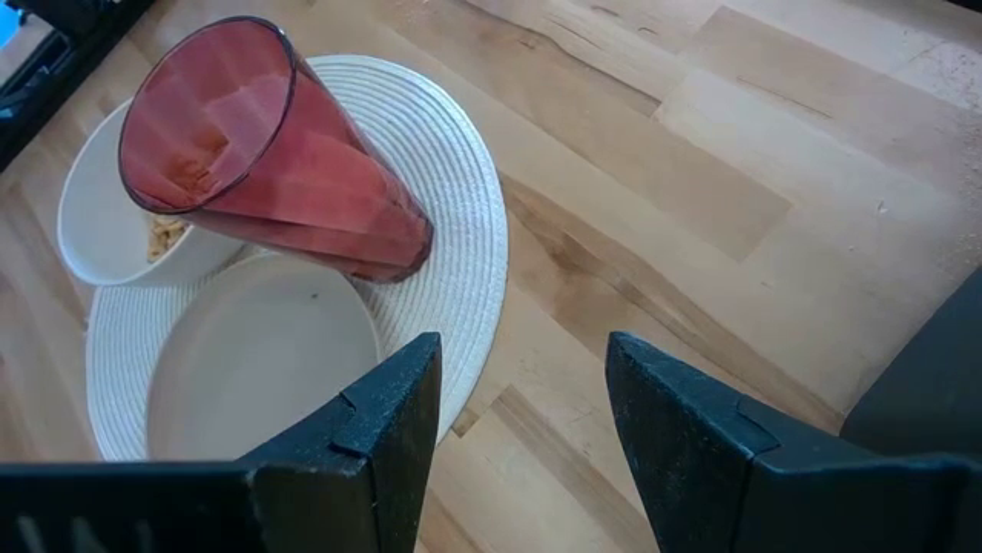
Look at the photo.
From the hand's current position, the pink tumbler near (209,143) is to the left.
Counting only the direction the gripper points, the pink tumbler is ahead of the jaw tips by 6 inches.
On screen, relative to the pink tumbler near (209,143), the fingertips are lower.
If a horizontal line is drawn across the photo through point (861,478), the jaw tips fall above it.
